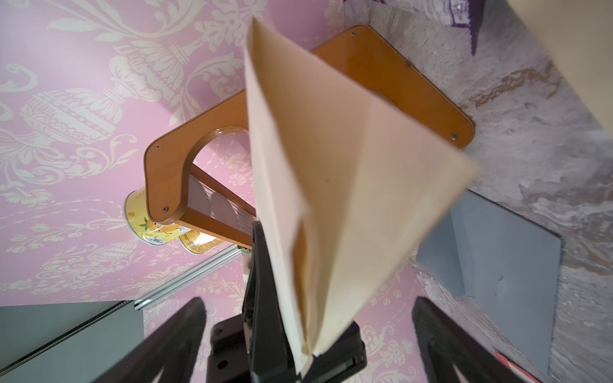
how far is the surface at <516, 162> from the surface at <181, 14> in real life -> 36.4 cm
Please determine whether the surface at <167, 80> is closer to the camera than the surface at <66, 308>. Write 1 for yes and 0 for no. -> 1
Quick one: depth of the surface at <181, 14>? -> 25.2 cm
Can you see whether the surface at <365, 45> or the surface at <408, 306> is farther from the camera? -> the surface at <408, 306>
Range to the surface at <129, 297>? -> 78.0 cm
